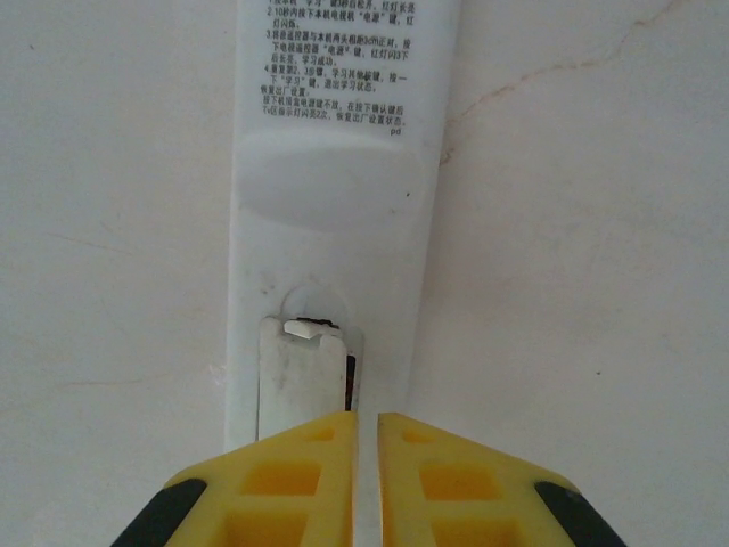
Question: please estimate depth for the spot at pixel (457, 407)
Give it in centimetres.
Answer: It's 12.9 centimetres away.

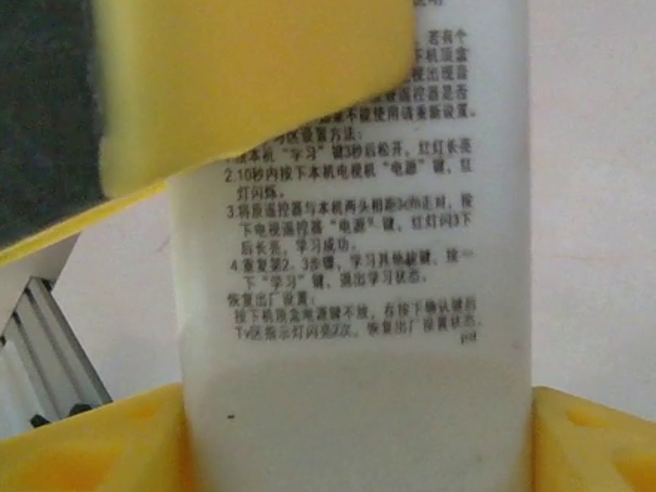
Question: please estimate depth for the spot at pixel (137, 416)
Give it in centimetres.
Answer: It's 8.2 centimetres away.

